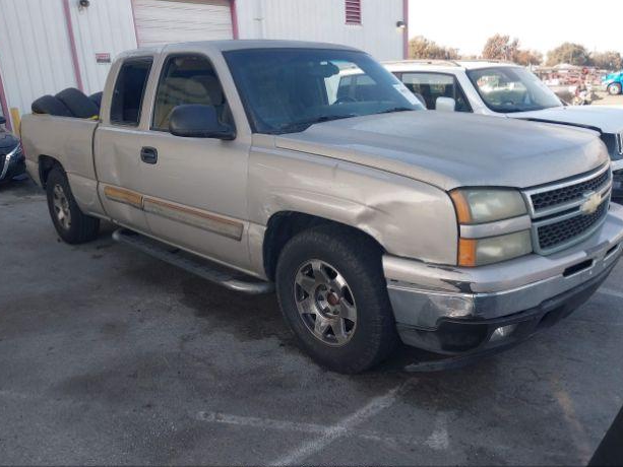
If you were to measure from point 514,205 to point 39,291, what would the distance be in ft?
13.2

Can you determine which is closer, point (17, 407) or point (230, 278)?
point (17, 407)

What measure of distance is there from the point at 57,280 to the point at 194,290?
4.45 feet

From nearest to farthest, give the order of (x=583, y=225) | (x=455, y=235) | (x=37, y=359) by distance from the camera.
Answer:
(x=455, y=235), (x=583, y=225), (x=37, y=359)

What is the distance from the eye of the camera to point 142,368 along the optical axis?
3.47m

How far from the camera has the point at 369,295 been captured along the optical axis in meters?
2.86

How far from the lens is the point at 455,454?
8.50 ft

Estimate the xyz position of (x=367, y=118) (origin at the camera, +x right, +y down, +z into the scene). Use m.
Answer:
(0.37, -0.76, 3.67)

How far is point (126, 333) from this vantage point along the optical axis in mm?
3953

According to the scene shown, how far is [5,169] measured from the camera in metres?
9.44

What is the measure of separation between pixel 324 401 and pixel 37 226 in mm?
5429

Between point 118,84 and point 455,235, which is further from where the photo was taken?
point 118,84

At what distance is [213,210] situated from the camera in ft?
12.3

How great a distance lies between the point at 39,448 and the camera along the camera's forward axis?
2.74 metres

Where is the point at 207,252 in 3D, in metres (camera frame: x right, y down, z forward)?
(-0.74, 0.13, 3.99)

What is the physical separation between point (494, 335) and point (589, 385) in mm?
885

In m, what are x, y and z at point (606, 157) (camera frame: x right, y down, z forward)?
(1.80, -0.46, 3.39)

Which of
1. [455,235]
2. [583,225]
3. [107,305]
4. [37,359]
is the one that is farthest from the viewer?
[107,305]

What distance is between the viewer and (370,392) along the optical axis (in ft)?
10.2

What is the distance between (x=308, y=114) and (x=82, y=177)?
2.66 m

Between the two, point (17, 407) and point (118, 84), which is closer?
point (17, 407)

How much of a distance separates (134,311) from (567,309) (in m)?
3.08

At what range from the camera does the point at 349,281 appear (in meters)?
2.95
